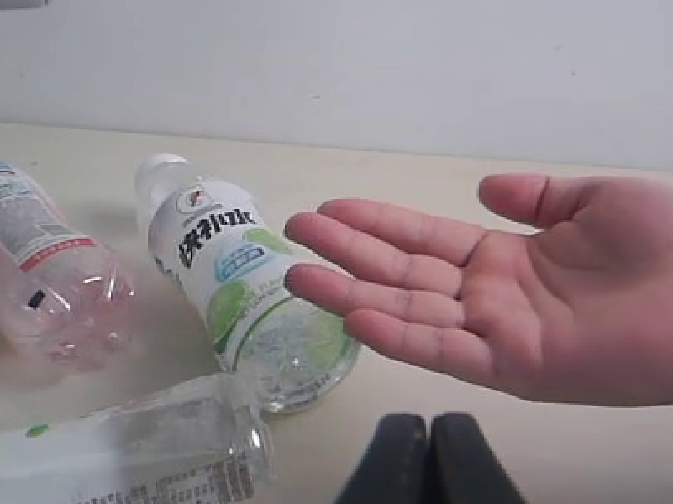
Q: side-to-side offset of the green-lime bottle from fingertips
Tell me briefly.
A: 3.0 inches left.
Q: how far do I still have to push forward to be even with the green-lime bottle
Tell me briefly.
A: Close to 9.9 inches.
